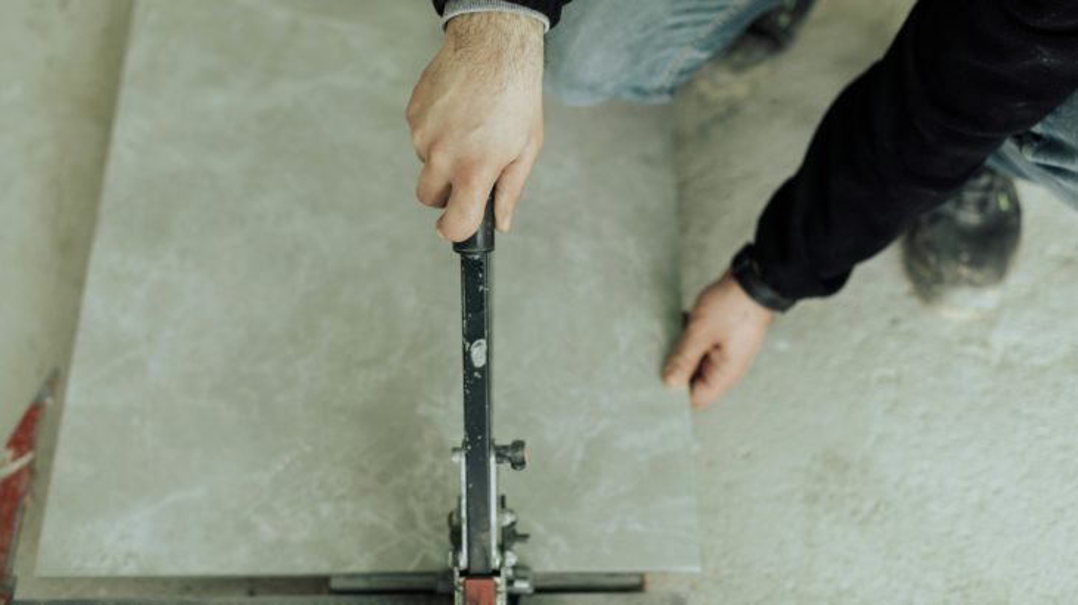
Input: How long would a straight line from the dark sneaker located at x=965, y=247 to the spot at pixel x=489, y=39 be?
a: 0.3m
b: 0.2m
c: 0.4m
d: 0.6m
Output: d: 0.6m
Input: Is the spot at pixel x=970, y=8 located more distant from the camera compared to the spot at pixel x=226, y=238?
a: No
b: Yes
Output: a: No
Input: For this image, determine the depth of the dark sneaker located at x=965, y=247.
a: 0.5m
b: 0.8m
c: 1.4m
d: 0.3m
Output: c: 1.4m
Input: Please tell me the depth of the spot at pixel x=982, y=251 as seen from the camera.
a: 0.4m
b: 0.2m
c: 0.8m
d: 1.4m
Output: d: 1.4m
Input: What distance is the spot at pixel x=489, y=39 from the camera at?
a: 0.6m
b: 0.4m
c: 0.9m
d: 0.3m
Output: c: 0.9m
